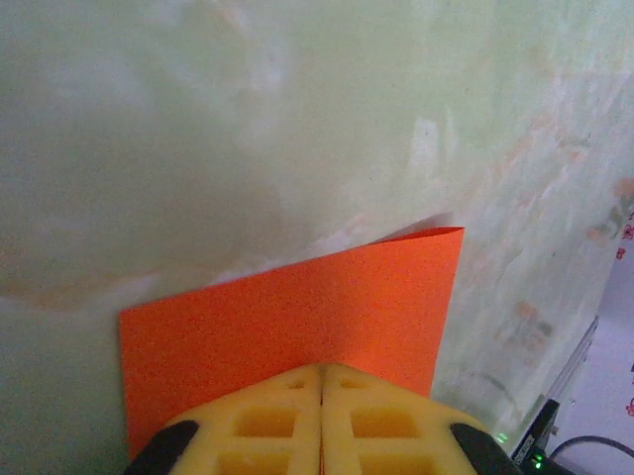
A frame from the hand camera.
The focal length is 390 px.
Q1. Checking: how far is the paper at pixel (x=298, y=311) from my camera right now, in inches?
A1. 3.2 in.

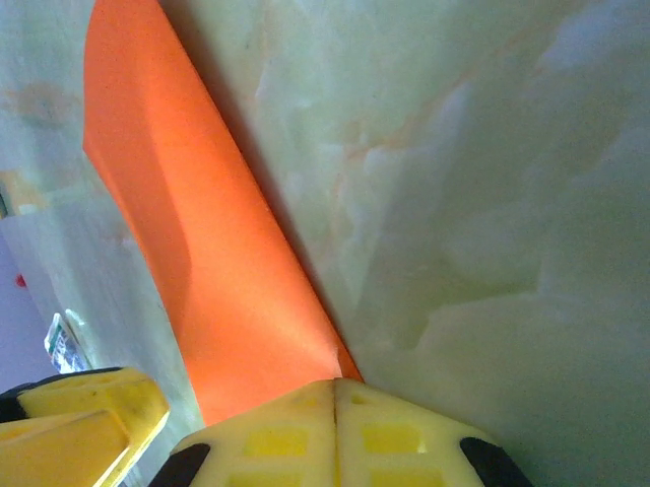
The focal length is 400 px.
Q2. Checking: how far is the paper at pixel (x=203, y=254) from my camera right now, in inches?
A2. 4.7 in.

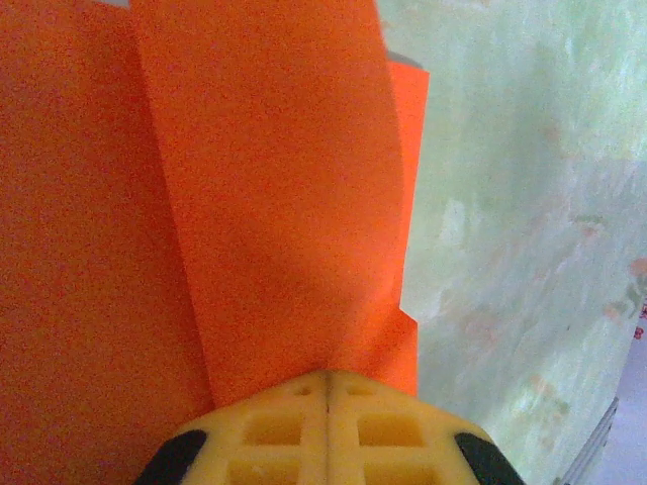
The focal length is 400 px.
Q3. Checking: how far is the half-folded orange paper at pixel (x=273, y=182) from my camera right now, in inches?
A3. 2.6 in.

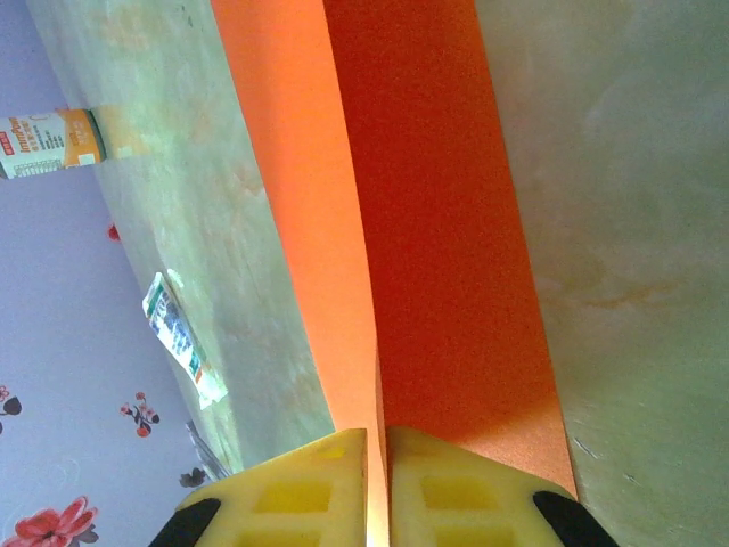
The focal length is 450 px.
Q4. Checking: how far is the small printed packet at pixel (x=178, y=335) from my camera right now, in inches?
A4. 16.1 in.

